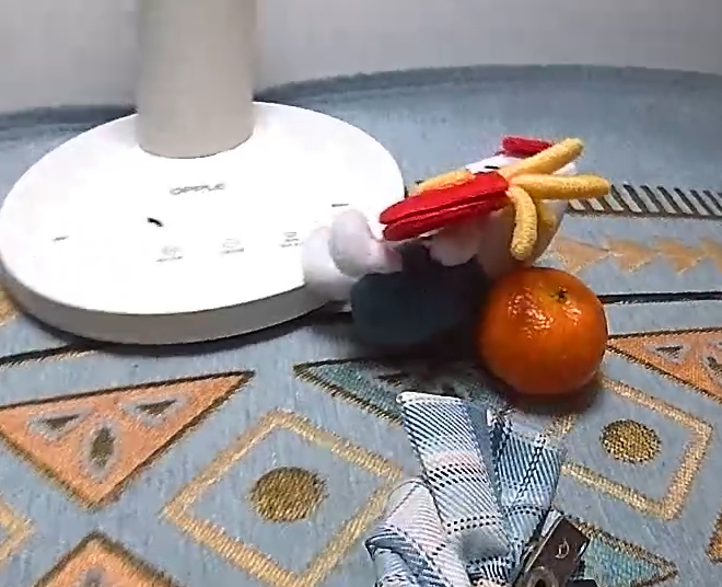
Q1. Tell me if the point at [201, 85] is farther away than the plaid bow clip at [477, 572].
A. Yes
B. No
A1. A

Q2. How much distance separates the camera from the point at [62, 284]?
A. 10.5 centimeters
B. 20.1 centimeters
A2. B

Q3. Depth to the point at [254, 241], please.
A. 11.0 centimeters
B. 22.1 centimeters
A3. B

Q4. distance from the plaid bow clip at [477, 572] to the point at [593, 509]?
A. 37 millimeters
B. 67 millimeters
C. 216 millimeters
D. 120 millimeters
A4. B

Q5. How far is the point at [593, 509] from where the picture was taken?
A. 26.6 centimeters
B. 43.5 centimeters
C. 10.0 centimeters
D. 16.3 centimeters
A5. D

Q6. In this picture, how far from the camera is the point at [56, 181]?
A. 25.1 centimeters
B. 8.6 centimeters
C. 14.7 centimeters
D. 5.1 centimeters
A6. A

